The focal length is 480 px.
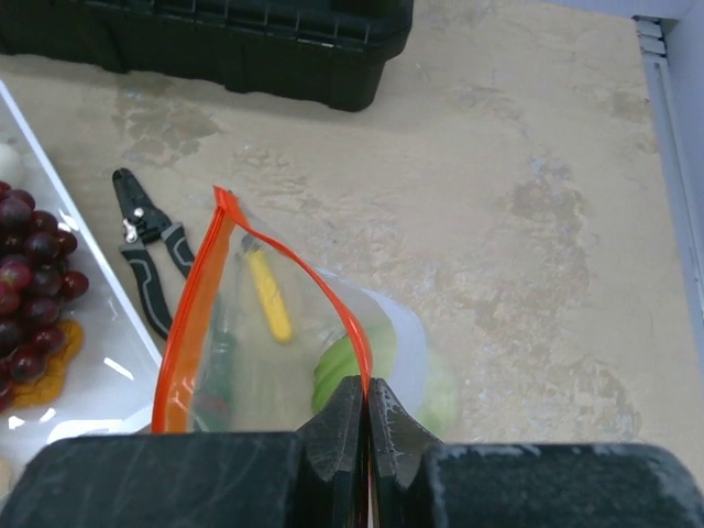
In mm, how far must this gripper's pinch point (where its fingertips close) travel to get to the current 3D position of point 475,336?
299

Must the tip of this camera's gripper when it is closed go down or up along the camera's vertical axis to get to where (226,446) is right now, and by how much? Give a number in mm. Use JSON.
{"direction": "up", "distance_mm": 25}

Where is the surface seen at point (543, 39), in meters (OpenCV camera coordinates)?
(0.235, -0.275, 0.573)

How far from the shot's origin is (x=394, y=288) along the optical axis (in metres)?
0.432

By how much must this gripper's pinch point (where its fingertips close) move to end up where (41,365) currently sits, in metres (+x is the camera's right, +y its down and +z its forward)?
(-0.214, 0.031, 0.182)

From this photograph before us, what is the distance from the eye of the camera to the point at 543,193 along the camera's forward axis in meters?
0.489

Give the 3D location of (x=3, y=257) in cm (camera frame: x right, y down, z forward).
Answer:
(-24.0, -0.4, 33.6)

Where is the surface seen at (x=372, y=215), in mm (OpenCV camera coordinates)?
(20, -47, 456)

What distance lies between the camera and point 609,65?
570mm

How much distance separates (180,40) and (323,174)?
0.556 feet

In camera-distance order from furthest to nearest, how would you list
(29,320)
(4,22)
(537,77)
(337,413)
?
(537,77) → (4,22) → (29,320) → (337,413)

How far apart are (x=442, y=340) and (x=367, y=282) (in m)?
0.084

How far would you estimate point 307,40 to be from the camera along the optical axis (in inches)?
15.18

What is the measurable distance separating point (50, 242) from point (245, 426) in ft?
0.643

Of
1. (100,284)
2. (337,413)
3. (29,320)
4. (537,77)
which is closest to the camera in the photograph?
(337,413)

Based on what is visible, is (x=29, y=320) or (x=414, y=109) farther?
(x=414, y=109)

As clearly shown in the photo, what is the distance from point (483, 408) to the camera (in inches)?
15.76

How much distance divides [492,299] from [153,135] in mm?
355

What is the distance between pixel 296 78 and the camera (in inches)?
18.01

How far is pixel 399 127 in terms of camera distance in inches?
19.63

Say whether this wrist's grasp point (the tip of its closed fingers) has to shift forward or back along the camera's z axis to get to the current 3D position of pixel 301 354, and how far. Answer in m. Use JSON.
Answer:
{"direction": "forward", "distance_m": 0.252}

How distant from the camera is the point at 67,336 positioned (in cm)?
36.1

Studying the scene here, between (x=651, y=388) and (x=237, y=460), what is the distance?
19.42 inches

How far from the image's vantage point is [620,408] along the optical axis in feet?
1.356

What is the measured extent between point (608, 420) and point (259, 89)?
17.94 inches

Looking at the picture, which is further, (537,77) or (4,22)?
(537,77)

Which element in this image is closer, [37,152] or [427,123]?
[37,152]
